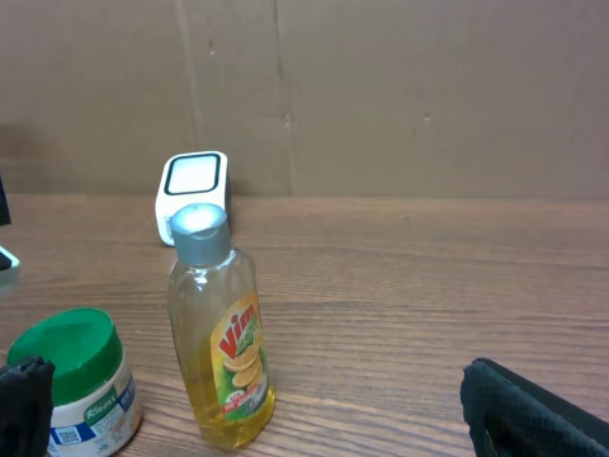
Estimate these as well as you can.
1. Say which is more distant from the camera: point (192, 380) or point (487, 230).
Point (487, 230)
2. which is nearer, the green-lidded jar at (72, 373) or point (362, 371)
The green-lidded jar at (72, 373)
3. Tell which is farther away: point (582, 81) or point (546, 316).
Point (582, 81)
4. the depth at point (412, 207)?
585mm
